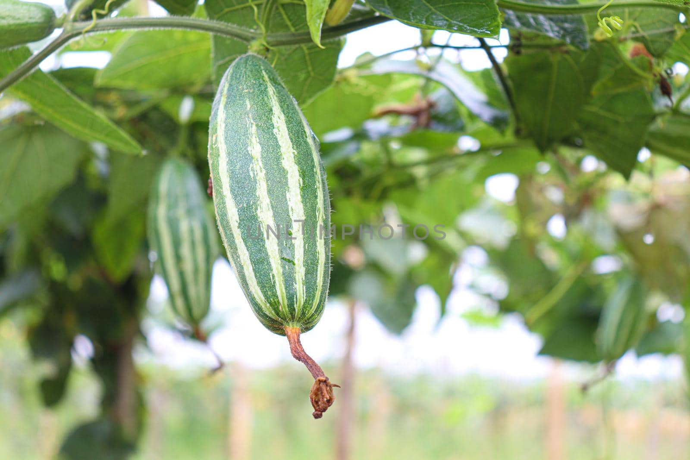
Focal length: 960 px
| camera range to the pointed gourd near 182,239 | 47 centimetres. |
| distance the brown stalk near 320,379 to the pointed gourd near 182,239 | 20 centimetres. |
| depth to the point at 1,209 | 55 centimetres. |
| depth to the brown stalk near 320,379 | 29 centimetres. |
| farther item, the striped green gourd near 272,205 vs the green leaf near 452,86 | The green leaf. |
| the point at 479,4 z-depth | 35 centimetres. |
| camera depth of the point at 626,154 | 49 centimetres. |
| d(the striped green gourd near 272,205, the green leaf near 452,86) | 22 centimetres. |
